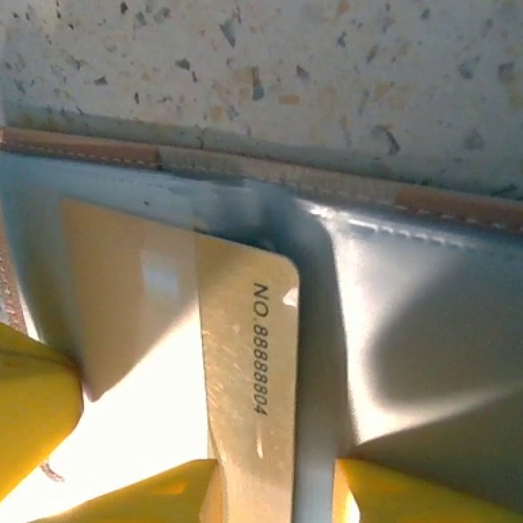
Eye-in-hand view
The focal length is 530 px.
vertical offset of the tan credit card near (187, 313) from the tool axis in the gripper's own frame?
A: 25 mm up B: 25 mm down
A

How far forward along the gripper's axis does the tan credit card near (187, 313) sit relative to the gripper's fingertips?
17 mm

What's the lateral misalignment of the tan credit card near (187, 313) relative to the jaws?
16 mm left

